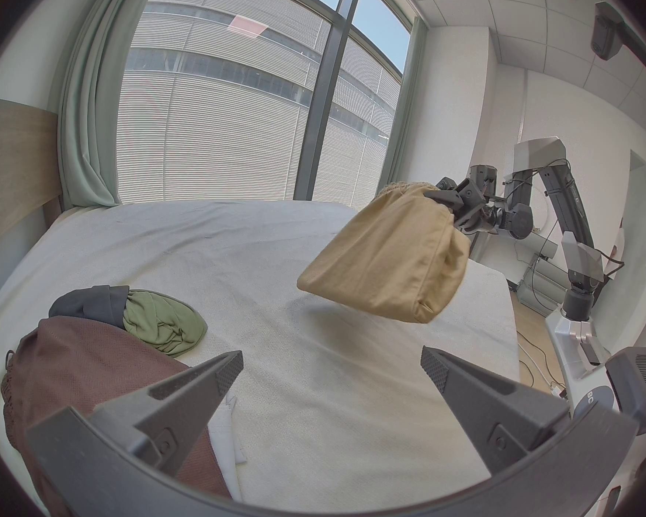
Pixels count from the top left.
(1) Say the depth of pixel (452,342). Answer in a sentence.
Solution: I'd estimate 34 centimetres.
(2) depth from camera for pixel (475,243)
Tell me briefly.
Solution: 205 centimetres from the camera.
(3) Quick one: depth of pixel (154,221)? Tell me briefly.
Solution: Close to 56 centimetres.
